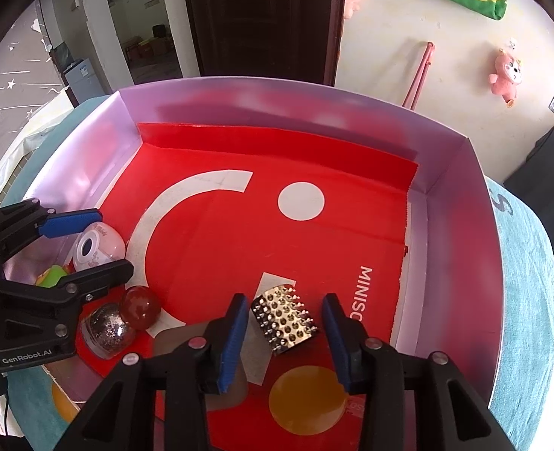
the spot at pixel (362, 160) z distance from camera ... 15.1 cm
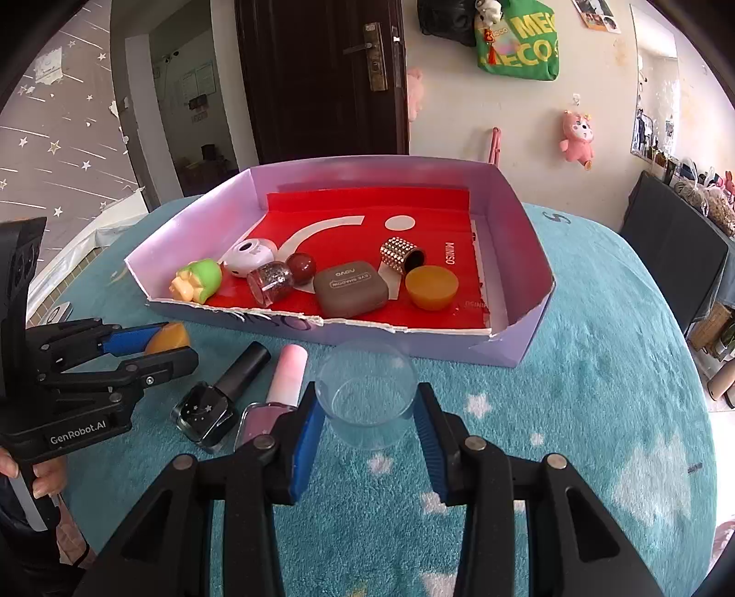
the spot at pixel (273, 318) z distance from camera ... 15.4 cm
